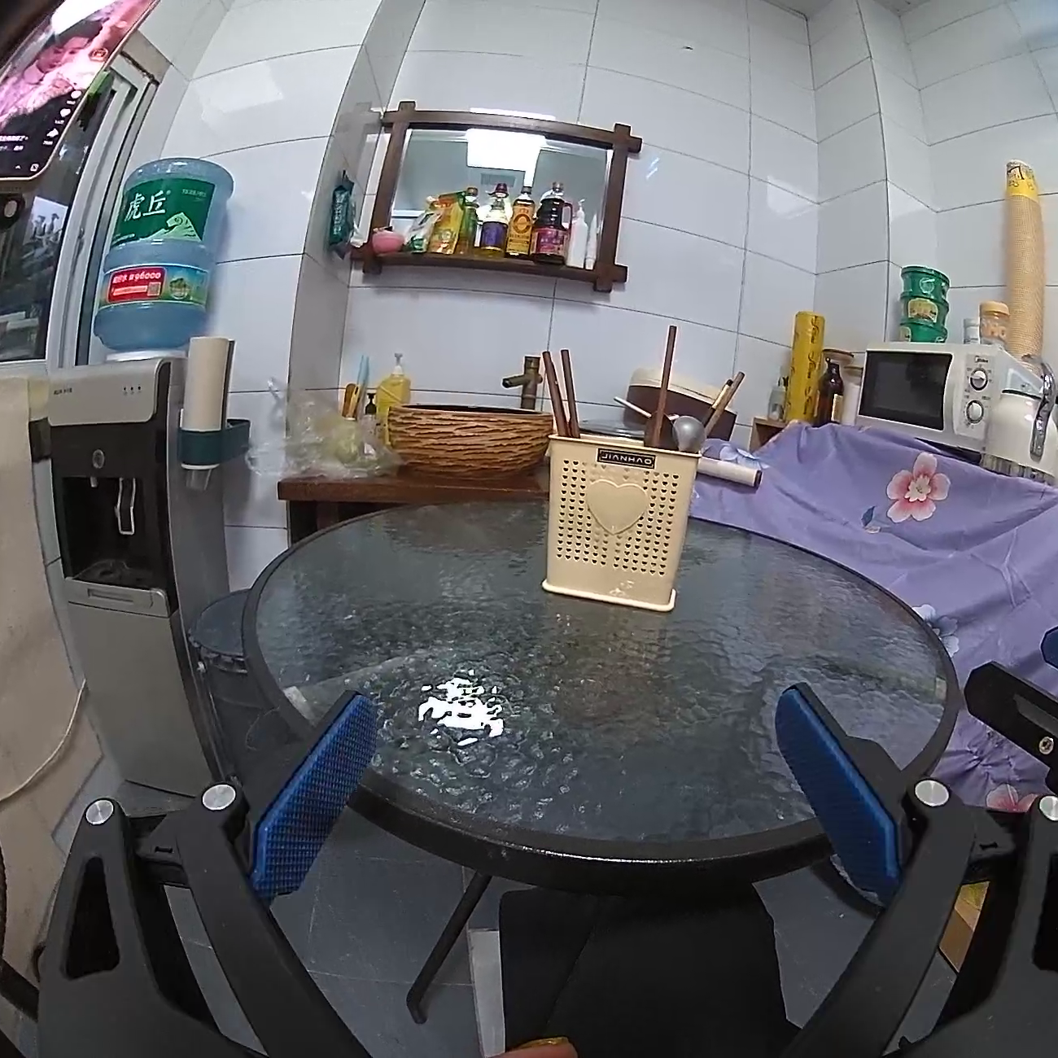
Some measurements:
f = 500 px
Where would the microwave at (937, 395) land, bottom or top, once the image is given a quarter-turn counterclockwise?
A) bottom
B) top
B
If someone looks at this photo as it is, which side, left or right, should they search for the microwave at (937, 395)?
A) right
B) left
A
